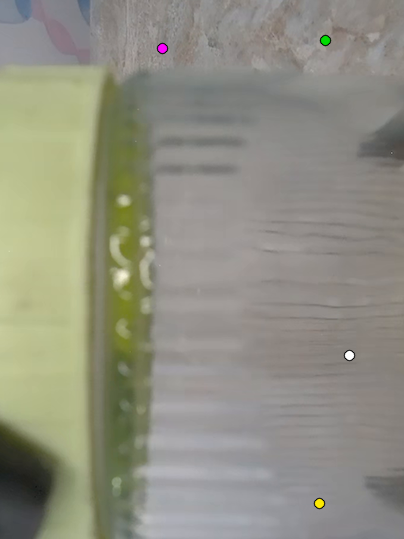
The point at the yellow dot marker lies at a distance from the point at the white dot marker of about 2.1 cm.
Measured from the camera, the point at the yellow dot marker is 5.5 cm away.
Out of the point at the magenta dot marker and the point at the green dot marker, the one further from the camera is the point at the magenta dot marker.
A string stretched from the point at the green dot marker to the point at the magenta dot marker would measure 17.1 cm.
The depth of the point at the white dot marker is 5.7 cm.
